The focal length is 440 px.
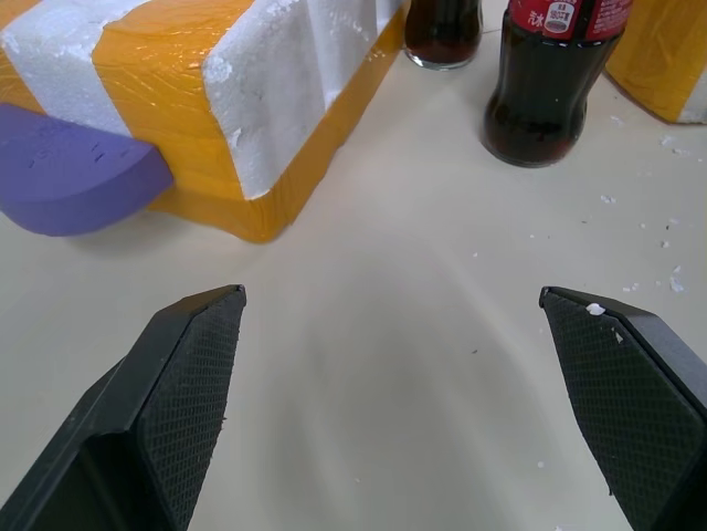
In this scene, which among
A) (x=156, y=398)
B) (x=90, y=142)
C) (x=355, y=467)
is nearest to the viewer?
(x=156, y=398)

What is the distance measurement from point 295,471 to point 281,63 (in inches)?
6.90

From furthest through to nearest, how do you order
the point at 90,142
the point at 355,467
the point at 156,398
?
the point at 90,142 > the point at 355,467 > the point at 156,398

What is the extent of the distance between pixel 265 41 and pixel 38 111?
0.430 ft

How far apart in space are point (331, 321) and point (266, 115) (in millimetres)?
99

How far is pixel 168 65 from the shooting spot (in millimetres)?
161

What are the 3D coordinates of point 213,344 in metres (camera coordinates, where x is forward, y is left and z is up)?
(0.083, 0.027, -0.015)

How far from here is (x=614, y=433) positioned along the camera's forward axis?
7.4cm

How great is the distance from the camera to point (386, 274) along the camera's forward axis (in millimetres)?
215

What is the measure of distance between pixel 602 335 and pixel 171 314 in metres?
0.077

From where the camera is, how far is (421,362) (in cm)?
18.9

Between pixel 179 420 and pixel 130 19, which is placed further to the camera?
pixel 130 19

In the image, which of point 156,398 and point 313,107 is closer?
point 156,398

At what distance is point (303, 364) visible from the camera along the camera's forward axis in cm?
19.2

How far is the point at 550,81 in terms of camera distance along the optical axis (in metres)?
0.211

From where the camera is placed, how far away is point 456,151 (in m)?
0.265

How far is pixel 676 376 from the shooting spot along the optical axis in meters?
0.063

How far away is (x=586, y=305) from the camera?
8.4 centimetres

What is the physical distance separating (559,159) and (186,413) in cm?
25.0

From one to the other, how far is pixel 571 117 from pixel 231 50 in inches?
6.97

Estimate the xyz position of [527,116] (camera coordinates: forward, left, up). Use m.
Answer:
(0.234, -0.094, 0.081)

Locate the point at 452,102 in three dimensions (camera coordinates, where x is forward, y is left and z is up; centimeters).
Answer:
(29.2, -6.7, 11.1)
